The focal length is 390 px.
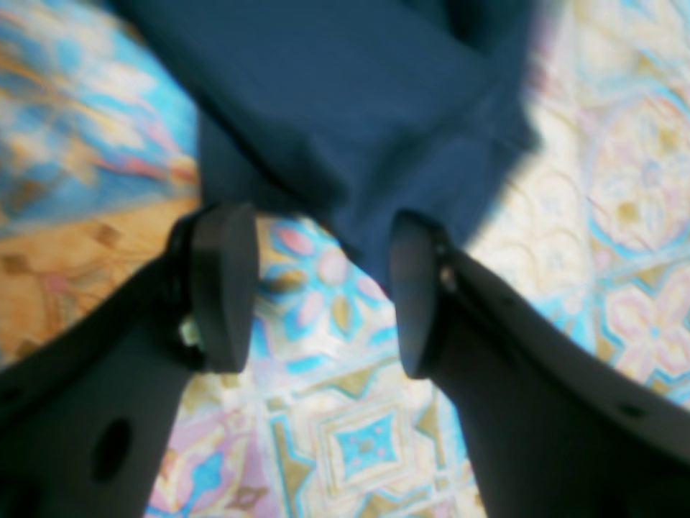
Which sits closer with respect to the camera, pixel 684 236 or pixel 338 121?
pixel 338 121

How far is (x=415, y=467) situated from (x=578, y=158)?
17.8cm

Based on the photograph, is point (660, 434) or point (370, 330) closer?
point (660, 434)

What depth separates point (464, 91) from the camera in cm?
18.1

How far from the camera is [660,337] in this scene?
245 millimetres

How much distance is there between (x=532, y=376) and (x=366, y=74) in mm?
142

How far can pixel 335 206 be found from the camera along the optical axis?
0.16 m

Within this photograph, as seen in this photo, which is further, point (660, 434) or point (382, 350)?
point (382, 350)

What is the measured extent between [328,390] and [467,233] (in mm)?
99

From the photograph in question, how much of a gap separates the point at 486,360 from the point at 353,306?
10.5cm

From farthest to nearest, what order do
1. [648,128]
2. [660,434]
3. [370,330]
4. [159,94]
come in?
[648,128], [370,330], [159,94], [660,434]

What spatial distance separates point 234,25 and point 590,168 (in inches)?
7.28

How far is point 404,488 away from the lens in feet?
0.66

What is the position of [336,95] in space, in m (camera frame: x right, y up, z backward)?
(-0.004, 0.068, -0.163)

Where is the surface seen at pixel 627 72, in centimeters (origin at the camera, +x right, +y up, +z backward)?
(14.4, 9.5, -21.2)

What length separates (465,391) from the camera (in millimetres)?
85

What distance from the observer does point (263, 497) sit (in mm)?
176

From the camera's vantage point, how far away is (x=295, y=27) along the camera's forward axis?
15.5 cm

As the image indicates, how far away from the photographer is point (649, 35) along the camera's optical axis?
0.21 metres

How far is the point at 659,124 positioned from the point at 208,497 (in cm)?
29.4

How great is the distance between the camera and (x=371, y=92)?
16.8cm

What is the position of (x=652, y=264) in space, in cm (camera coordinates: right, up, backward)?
(17.2, -0.3, -23.5)

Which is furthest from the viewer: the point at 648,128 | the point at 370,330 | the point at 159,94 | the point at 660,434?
the point at 648,128
